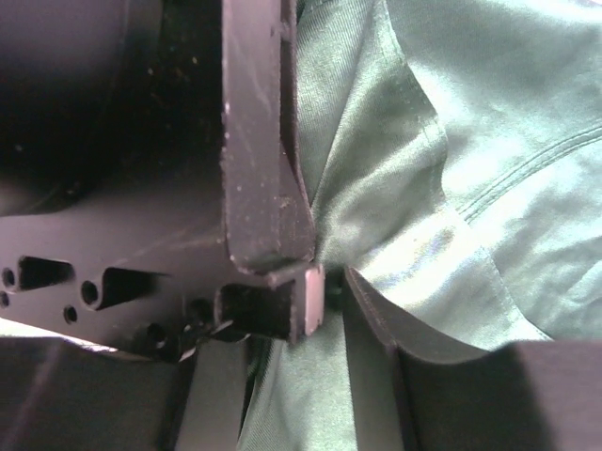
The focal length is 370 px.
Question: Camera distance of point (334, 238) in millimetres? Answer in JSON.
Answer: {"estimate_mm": 151}

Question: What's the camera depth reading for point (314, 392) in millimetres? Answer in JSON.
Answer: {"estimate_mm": 171}

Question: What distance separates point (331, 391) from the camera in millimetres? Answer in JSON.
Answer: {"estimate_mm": 173}

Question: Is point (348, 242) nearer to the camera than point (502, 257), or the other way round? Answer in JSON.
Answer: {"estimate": "point (348, 242)"}

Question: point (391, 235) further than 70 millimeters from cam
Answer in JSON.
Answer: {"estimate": true}

